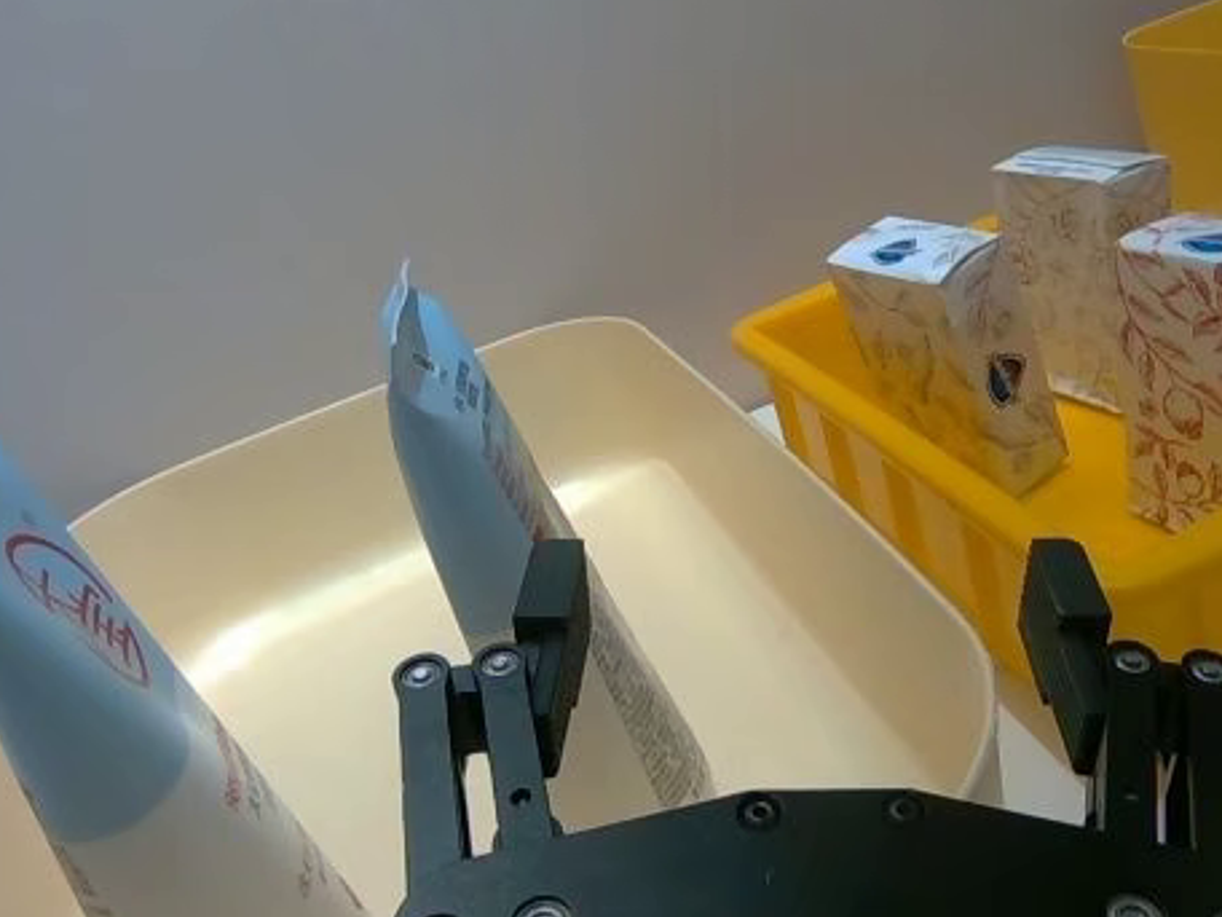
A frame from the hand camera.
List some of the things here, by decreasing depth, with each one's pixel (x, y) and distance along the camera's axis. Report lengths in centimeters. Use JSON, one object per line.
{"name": "small patterned box", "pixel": [1065, 213], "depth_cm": 40.8}
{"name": "small patterned box", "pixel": [941, 331], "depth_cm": 35.5}
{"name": "light blue tube", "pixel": [478, 502], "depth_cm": 20.8}

